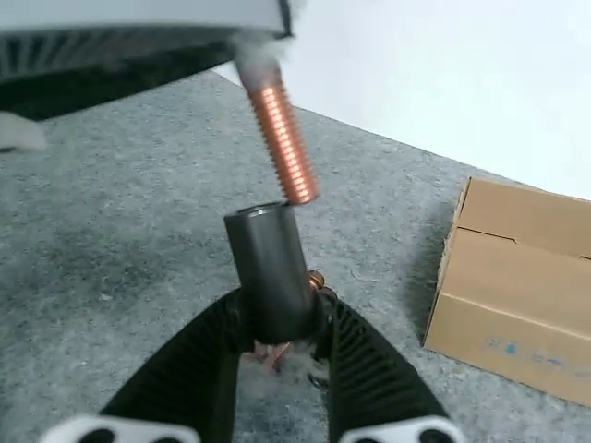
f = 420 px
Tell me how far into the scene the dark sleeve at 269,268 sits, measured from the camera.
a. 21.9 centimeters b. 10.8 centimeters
b
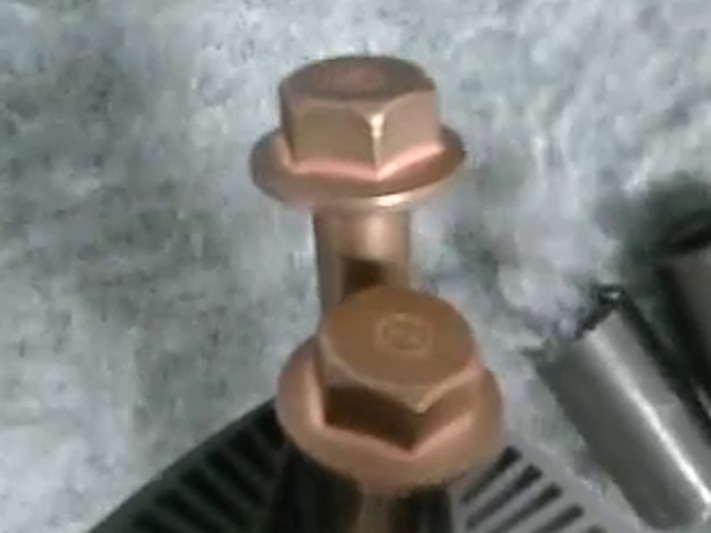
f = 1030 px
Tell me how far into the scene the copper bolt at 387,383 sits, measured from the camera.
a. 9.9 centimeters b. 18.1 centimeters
a
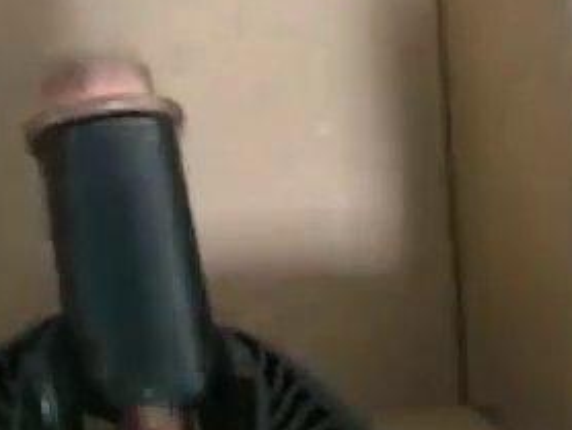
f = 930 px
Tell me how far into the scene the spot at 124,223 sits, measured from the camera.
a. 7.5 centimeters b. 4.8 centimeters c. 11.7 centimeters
c
